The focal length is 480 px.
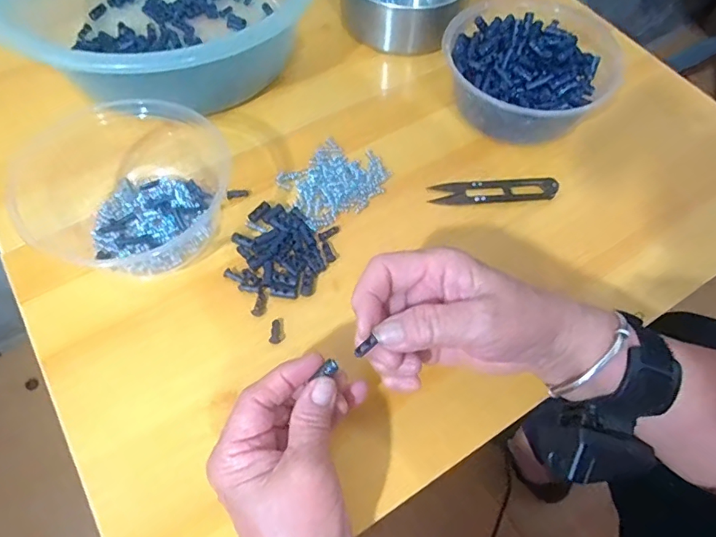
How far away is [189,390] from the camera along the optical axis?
11.89 inches

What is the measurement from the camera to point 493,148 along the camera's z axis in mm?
400

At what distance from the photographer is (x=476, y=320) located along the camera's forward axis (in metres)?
0.226

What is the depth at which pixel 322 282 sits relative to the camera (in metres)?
0.343

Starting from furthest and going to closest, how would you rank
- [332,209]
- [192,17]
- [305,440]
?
[192,17], [332,209], [305,440]

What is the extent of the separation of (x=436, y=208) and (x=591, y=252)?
0.121m

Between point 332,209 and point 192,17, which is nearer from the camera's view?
point 332,209

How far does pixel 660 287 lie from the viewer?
343 millimetres

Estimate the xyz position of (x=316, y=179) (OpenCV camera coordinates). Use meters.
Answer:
(-0.032, -0.069, 0.384)

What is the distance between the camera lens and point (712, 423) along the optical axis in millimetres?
261

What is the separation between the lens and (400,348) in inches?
9.34

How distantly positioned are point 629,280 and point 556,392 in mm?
134

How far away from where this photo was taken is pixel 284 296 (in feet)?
1.095

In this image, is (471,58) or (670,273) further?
(471,58)

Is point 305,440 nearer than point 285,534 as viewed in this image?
No

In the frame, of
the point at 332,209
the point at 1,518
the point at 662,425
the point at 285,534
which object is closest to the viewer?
the point at 285,534

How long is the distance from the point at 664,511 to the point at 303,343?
0.320 metres

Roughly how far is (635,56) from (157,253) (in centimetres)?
44.9

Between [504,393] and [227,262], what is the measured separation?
0.691 ft

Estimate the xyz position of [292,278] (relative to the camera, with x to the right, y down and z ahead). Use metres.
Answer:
(-0.045, 0.008, 0.341)

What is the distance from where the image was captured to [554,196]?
1.235 feet

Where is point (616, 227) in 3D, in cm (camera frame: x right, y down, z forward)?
(19.8, -3.0, 36.6)

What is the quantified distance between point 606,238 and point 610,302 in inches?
2.04
